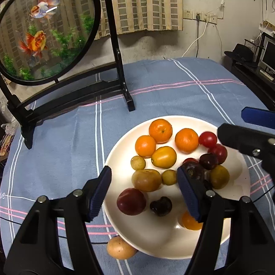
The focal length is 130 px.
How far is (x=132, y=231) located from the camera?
15.4 cm

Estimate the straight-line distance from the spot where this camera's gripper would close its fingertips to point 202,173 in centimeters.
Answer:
9.4

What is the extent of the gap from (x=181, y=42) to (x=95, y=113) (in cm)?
92.5

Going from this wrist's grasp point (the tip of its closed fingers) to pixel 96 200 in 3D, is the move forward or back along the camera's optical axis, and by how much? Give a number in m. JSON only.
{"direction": "back", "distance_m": 0.054}

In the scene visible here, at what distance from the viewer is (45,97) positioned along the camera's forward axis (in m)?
0.42

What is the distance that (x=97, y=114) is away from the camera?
1.084 ft

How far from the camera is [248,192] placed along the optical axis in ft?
0.47

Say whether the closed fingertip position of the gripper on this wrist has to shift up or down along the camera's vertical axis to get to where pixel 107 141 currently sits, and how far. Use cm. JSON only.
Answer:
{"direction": "up", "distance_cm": 2.3}

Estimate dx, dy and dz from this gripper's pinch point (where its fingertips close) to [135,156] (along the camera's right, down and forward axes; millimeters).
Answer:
(-10, 1, 86)

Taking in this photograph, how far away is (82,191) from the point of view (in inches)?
3.04

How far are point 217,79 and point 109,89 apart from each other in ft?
1.15

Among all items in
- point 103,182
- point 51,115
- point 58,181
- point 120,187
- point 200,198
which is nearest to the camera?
point 200,198

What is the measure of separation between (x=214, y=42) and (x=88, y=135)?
1217mm

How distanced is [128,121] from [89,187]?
0.23 meters

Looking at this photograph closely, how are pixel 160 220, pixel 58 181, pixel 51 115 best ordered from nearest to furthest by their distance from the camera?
pixel 160 220
pixel 58 181
pixel 51 115

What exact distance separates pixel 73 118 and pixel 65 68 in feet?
0.46

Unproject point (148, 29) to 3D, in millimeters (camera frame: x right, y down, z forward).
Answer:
(55, -641, 576)

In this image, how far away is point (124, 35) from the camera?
0.69 metres

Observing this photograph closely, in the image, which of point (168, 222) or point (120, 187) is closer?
point (168, 222)

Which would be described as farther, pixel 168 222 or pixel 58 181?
pixel 58 181

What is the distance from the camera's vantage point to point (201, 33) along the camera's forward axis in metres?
0.69

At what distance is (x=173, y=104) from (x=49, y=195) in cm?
35.5

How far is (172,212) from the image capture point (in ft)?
0.58

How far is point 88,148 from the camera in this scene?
0.27m

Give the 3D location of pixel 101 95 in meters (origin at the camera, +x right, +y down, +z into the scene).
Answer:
(-0.113, -0.128, 0.378)

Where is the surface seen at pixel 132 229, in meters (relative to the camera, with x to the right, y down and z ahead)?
(-0.009, 0.136, 0.157)

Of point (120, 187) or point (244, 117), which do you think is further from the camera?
point (120, 187)
